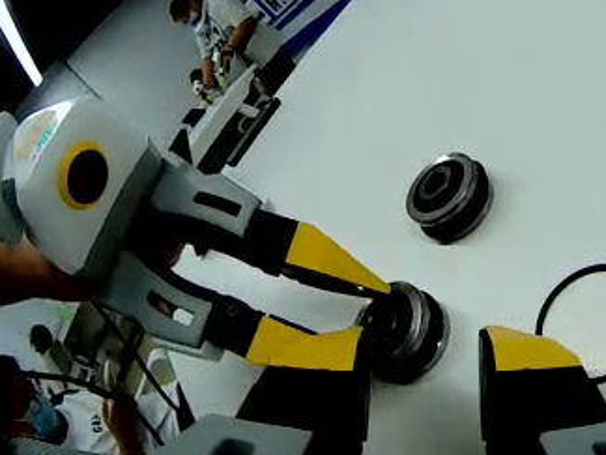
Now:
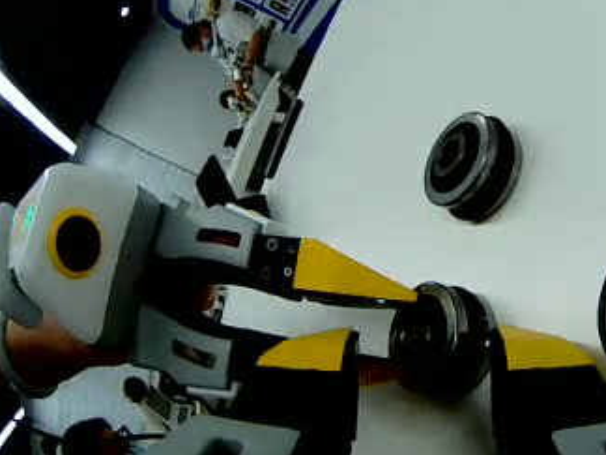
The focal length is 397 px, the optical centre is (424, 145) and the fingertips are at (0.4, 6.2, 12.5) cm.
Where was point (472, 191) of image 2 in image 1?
[448, 216]
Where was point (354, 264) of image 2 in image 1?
[342, 253]
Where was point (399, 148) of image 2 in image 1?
[378, 167]
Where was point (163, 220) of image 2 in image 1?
[162, 175]
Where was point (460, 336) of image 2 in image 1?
[421, 332]
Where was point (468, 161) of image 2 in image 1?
[450, 192]
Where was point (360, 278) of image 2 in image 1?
[345, 265]
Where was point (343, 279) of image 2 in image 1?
[331, 264]
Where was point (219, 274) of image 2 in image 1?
[207, 236]
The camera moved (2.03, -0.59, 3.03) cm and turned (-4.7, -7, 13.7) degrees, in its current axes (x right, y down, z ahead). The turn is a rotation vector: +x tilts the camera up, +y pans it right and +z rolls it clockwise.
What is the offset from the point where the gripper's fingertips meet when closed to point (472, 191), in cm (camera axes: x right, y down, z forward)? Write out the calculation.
In image 1: (448, 216)
Lens distortion: small
With the camera's turn undone = (448, 216) rotated by (4.7, 7, -13.7) degrees = (509, 170)
Parallax in x = 509 - 472 = 37 px
Pixels from centre = 509 - 424 = 85 px
Depth = (focal length × move right - pixels from centre × move ahead) / parallax = (397 × 2.03 - 85 × 3.03) / 37 = (805.91 - 257.55) / 37 = 548.36 / 37 = 14.8 cm
Right of the camera = (x - centre x) × depth / focal length = (472 - 424) × 14.8 / 397 = 1.8 cm
Down from the camera = (y - centre y) × depth / focal length = (191 - 145) × 14.8 / 397 = 1.7 cm
From the fingertips = (right, down, depth) - fingertips = (1.8, 1.7, 14.8) - (0.4, 6.2, 12.5) = (1.4, -4.5, 2.3) cm
Between the fingers? no
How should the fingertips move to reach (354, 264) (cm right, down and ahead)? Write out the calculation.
In image 1: (342, 253)
Lens distortion: small
With the camera's turn undone = (342, 253) rotated by (4.7, 7, -13.7) degrees = (415, 228)
Parallax in x = 415 - 354 = 61 px
Pixels from centre = 415 - 424 = -9 px
Depth = (focal length × move right - pixels from centre × move ahead) / parallax = (397 × 2.03 - (-9) × 3.03) / 61 = (805.91 - (-27.27)) / 61 = 833.18 / 61 = 13.7 cm
Right of the camera ≈ -2.5 cm
Down from the camera ≈ 4.3 cm
From the fingertips = (right, down, depth) - fingertips = (-2.5, 4.3, 13.7) - (0.4, 6.2, 12.5) = (-2.9, -1.9, 1.2) cm
Between the fingers? no
